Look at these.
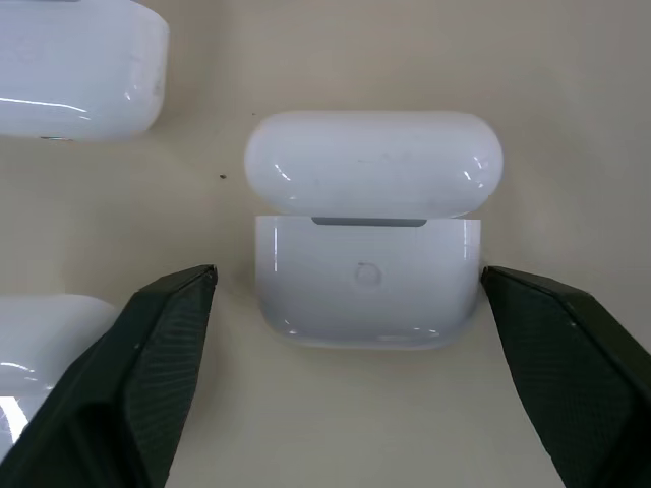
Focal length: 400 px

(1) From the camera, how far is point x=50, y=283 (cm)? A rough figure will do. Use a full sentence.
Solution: From the lens, point x=50, y=283 is about 11 centimeters away.
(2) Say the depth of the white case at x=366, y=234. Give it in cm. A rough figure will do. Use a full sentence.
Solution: The range from the camera to the white case at x=366, y=234 is 9 centimeters.
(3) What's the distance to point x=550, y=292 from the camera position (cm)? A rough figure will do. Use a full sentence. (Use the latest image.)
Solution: The image puts point x=550, y=292 at a depth of 7 centimeters.
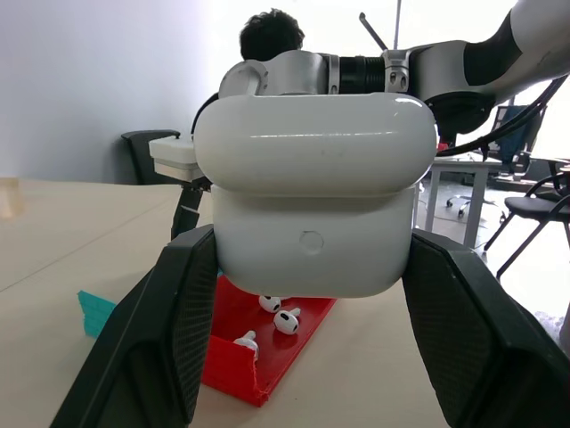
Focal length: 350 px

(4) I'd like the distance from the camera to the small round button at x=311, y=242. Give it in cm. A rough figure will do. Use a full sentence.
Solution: The small round button at x=311, y=242 has a depth from the camera of 9 centimeters.
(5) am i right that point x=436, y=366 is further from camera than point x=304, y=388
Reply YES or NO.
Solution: NO
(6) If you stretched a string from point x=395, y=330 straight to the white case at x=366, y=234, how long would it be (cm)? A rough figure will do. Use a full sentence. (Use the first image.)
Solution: The distance of point x=395, y=330 from the white case at x=366, y=234 is about 2 centimeters.
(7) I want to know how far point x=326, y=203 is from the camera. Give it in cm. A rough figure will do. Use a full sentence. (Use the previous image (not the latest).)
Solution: Point x=326, y=203 appears at a camera distance of 8 centimeters.
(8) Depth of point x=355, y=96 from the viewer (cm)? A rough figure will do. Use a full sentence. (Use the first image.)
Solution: The distance between the lens and point x=355, y=96 is 10 centimeters.
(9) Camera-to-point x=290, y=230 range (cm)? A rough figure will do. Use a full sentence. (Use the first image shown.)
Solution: The distance from the camera to point x=290, y=230 is 9 centimeters.
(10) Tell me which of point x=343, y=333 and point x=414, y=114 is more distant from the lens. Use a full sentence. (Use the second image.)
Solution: Given point x=343, y=333 and point x=414, y=114, the farther one from the lens is point x=343, y=333.
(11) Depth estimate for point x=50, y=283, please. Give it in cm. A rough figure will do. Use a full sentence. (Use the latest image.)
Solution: Measured from the camera, point x=50, y=283 is 33 centimeters away.
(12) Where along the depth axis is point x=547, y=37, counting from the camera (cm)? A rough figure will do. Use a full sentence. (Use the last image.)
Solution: The distance from the camera to point x=547, y=37 is 23 centimeters.
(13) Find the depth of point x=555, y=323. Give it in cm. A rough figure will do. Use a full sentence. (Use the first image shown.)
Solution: Point x=555, y=323 sits 7 centimeters from the camera.
